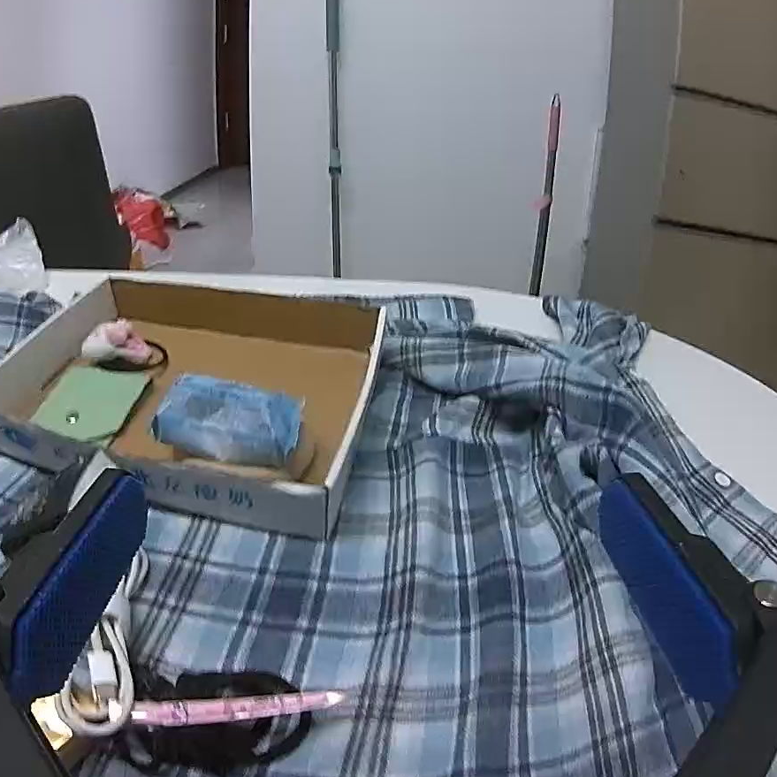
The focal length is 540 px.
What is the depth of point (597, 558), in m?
0.219
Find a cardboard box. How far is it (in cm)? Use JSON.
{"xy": [239, 498], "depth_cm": 25.0}
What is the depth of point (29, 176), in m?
0.970
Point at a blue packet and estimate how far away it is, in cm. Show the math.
Pixel: (230, 418)
Edges: (157, 407), (301, 437)
Size in the image = √((301 - 157)² + (437 - 407)²) = 147 px
Physical size ≈ 7.8 cm
Depth = focal length × physical size / size in the image = 540 × 7.8 / 147 = 28.7 cm
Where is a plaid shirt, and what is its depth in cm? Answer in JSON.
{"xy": [460, 577], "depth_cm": 23.7}
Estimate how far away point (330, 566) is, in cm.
24.3
